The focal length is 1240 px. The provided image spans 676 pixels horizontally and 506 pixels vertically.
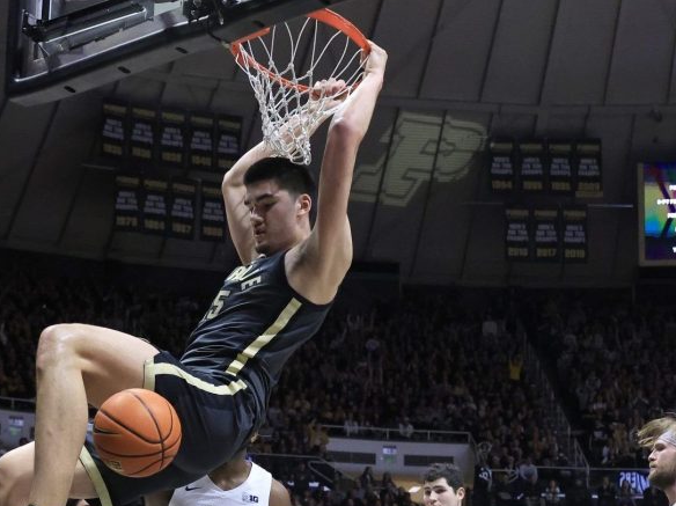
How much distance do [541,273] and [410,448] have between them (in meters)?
8.00

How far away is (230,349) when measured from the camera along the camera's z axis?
5.24m

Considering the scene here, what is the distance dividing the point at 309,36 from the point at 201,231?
201 inches

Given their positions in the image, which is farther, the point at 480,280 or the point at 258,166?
the point at 480,280

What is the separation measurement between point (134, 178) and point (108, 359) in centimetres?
2229

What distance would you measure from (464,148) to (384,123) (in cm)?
212

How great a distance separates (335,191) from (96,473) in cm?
153

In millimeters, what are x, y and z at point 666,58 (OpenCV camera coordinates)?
(7239, -4292, 27427)

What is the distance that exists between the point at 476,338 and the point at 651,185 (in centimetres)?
543

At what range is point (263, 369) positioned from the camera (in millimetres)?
5296

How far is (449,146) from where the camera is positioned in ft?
94.8

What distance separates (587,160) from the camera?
28.4 m

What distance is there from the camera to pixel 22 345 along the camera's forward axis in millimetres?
24154

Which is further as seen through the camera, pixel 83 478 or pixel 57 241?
pixel 57 241

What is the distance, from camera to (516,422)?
85.8 feet

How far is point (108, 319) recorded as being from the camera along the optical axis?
2699 centimetres

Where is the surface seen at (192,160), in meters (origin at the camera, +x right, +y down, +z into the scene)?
(-3.14, -2.00, 26.67)

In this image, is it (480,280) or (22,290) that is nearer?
(22,290)

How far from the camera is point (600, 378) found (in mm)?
28098

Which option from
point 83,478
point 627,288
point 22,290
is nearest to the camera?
point 83,478

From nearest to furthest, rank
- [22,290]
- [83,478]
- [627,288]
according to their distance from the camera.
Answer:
[83,478]
[22,290]
[627,288]

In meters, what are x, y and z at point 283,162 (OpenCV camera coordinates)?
(-0.25, -0.41, 5.63)

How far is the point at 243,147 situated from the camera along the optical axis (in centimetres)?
2784
